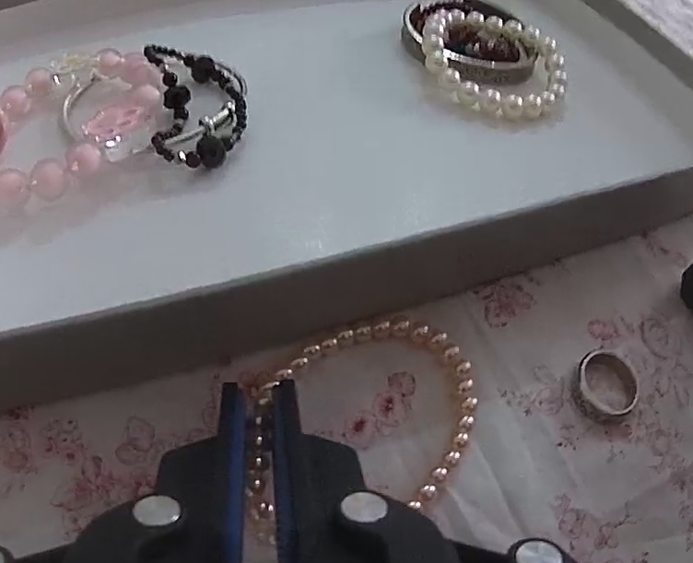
Prompt: What distance is there between the point at 349,18 and the point at 227,267? Give it in cm.
Response: 16.1

Prompt: What's the distance from my viewpoint to the point at 158,192? Give it in cm.
Response: 17.4

Prompt: How do the point at 216,254 and the point at 234,463 compare, which is closer to the camera?
Response: point at 234,463

